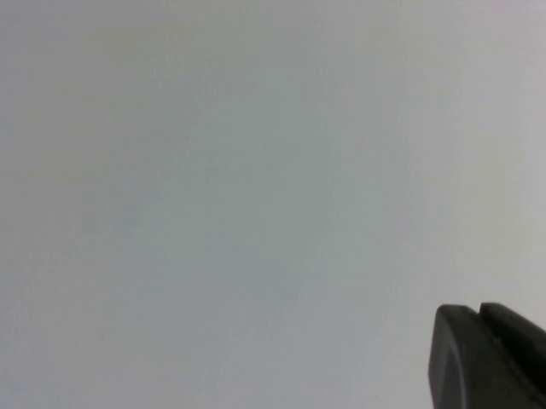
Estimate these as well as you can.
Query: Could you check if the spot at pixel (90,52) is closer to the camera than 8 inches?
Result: no
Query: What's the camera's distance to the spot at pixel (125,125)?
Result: 16.3 inches
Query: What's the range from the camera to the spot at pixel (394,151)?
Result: 17.3 inches
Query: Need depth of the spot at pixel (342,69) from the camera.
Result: 16.7 inches
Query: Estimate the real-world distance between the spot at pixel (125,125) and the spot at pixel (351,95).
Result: 7.3 inches
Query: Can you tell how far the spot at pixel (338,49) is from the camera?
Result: 16.6 inches
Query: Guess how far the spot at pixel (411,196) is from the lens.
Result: 17.6 inches
